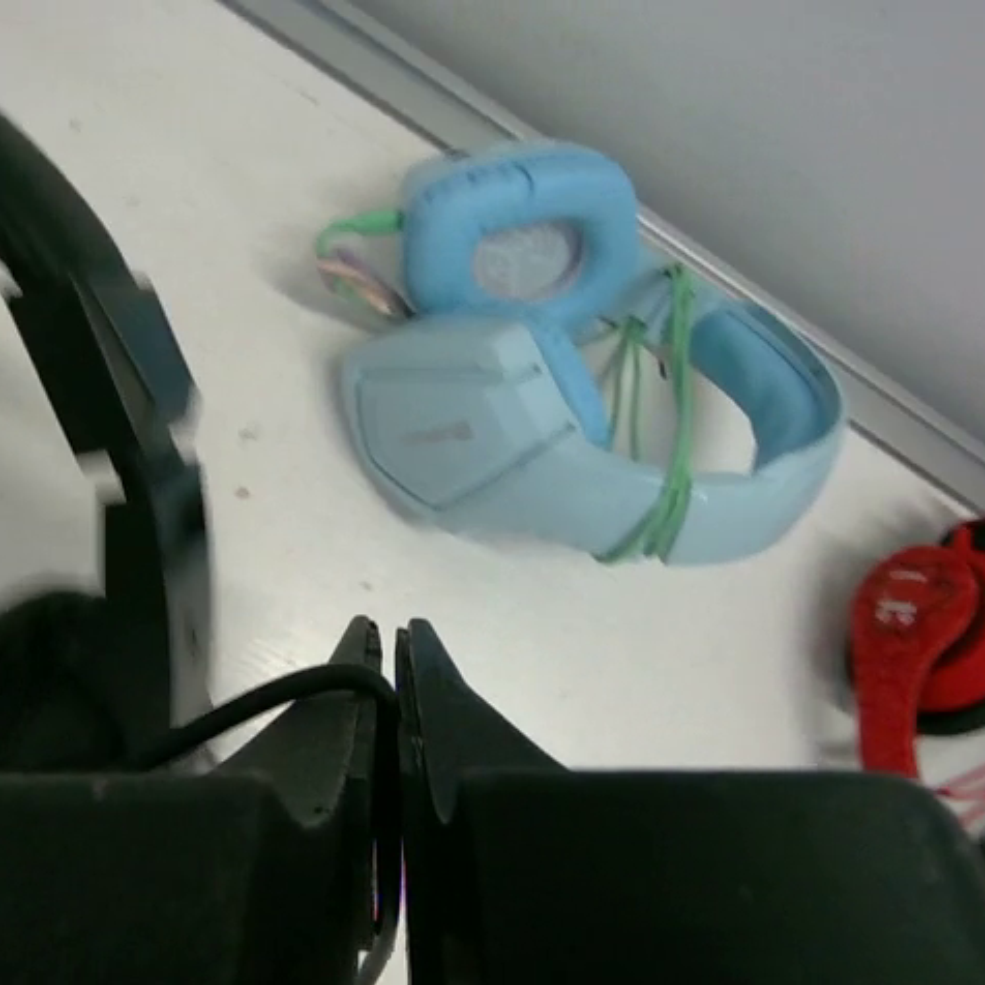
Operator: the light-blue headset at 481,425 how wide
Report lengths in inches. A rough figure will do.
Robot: 8 inches
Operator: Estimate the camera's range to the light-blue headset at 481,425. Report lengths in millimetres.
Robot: 303 millimetres
